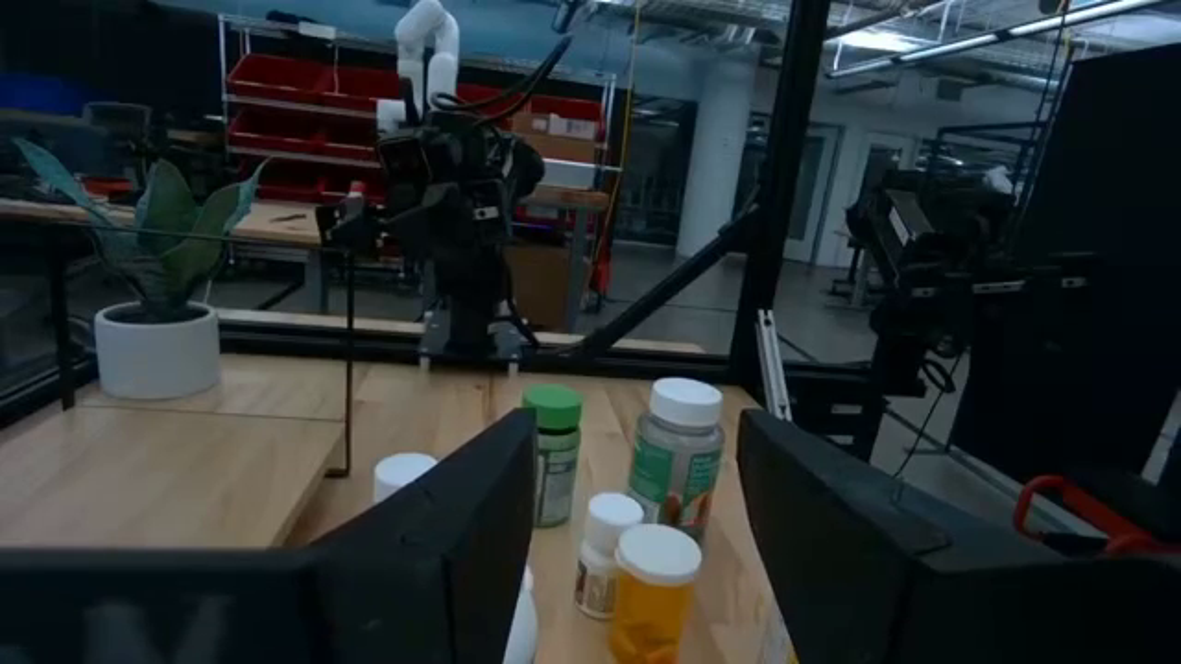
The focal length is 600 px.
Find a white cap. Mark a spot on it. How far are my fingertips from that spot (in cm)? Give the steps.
Where the fingertips would meet: at (650, 442), depth ≈ 11.0 cm
White cap: at (687, 399), depth ≈ 40.7 cm
Ahead = object depth − fingertip depth = 40.7 − 11.0 = 29.7 cm
Right of the fingertips ≈ 5.3 cm
Down from the fingertips ≈ 2.3 cm
Total distance = √(ahead² + right² + down²) = √(29.7² + 5.3² + 2.3²) = 30.3 cm
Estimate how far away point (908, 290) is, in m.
0.67
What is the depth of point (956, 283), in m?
0.64
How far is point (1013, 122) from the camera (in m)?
4.43
